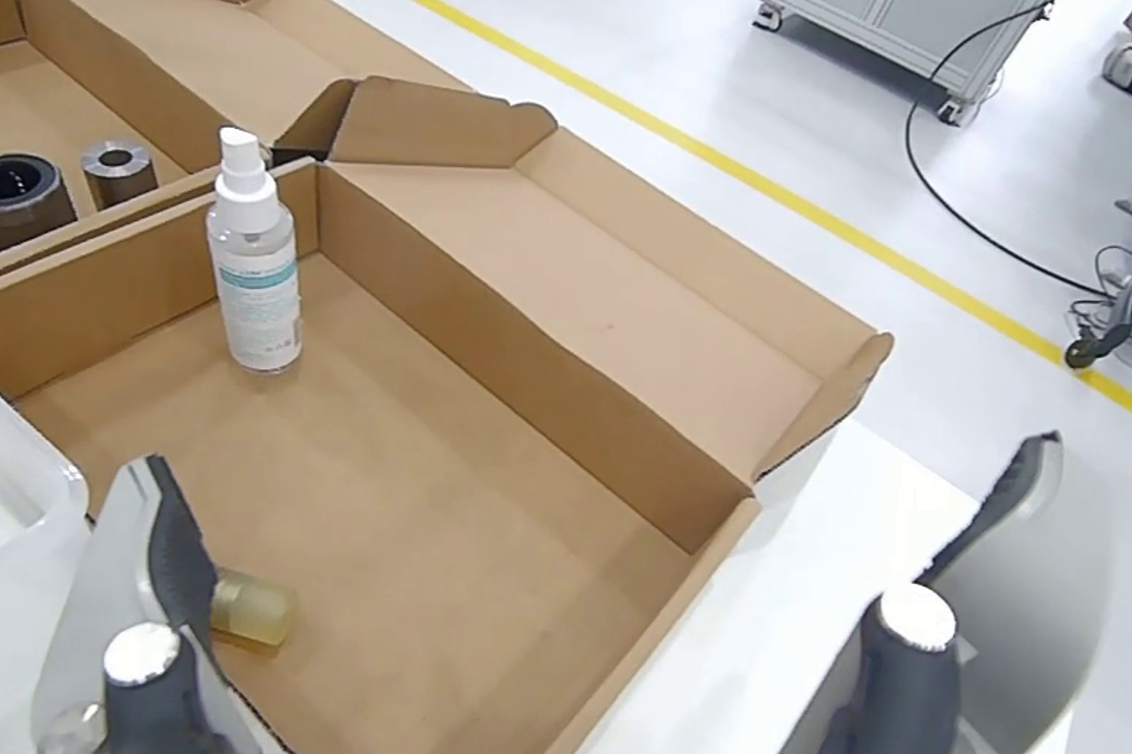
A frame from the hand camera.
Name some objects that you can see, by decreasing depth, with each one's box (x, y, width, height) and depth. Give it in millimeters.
- clear spray bottle: [207, 128, 94, 245], 329 mm
- yellow plastic cylinder: [211, 568, 84, 80], 304 mm

